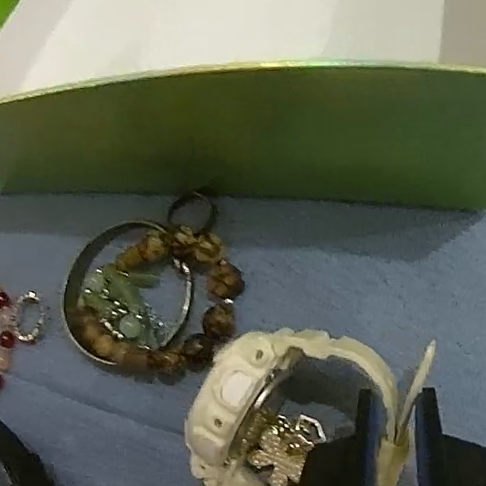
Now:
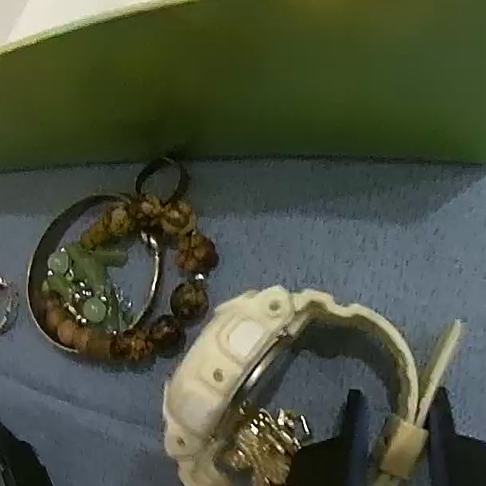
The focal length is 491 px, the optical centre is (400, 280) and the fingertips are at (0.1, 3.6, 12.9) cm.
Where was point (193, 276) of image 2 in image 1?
[223, 300]
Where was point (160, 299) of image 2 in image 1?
[192, 320]
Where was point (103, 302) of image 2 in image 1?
[138, 320]
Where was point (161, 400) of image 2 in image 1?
[188, 414]
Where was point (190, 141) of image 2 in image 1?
[219, 180]
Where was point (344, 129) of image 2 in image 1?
[359, 179]
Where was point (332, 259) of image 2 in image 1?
[346, 290]
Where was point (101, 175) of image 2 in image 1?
[133, 204]
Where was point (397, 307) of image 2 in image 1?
[402, 333]
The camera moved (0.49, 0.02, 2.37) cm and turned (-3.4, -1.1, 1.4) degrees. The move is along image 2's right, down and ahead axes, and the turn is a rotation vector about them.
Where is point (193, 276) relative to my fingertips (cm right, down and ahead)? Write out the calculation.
In image 1: (223, 300)
Lens distortion: too large to triangulate
Depth by eye ≈ 14.7 cm
Right of the camera ≈ -6.6 cm
Down from the camera ≈ -0.1 cm
From the fingertips = (right, down, depth) − fingertips = (-6.6, -0.1, 14.7) − (0.1, 3.6, 12.9) = (-6.7, -3.7, 1.8) cm
Would the fingertips close on that exact spot? no
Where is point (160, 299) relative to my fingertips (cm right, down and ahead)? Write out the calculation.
In image 1: (192, 320)
Lens distortion: too large to triangulate
Depth by eye ≈ 14.6 cm
Right of the camera ≈ -7.8 cm
Down from the camera ≈ 0.6 cm
From the fingertips = (right, down, depth) − fingertips = (-7.8, 0.6, 14.6) − (0.1, 3.6, 12.9) = (-7.9, -3.0, 1.7) cm
Would the fingertips close on that exact spot? no
